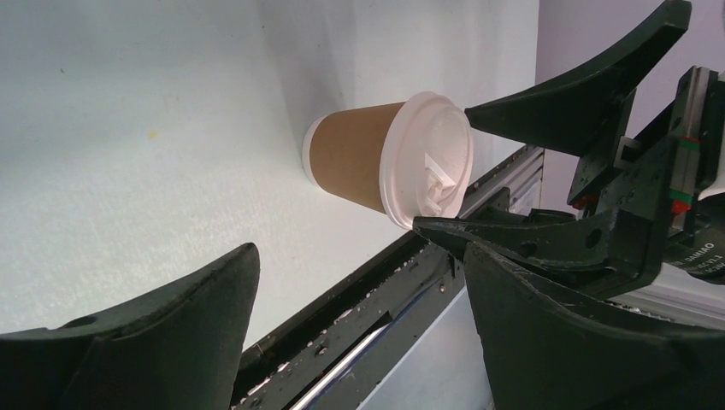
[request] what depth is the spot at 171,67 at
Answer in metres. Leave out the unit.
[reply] 0.201
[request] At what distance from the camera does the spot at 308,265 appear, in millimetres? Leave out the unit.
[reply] 308
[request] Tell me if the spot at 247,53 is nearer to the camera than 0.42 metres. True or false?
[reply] True
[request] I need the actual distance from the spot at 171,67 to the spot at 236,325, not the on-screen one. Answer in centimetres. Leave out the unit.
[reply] 15.5
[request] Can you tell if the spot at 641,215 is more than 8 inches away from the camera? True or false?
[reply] False
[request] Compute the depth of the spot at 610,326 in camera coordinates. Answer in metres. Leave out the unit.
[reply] 0.066
